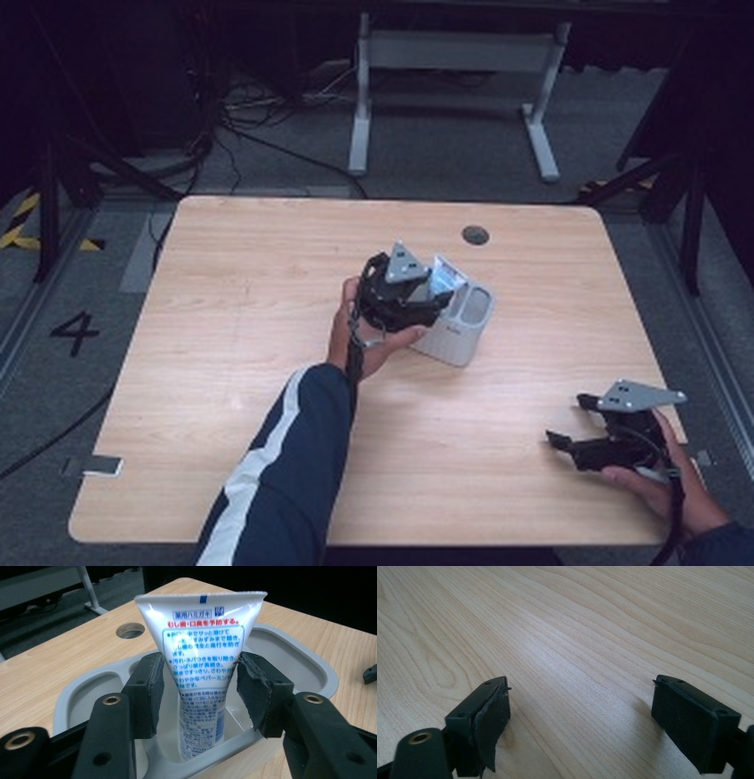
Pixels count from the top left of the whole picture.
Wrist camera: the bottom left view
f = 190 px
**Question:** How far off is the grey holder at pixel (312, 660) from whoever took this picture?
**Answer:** Around 4.8 inches.

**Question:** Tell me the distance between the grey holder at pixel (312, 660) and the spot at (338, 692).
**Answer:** Around 6.6 inches.

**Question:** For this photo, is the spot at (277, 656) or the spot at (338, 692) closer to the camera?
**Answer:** The spot at (277, 656).

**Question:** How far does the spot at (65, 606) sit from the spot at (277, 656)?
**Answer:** Around 76.9 inches.

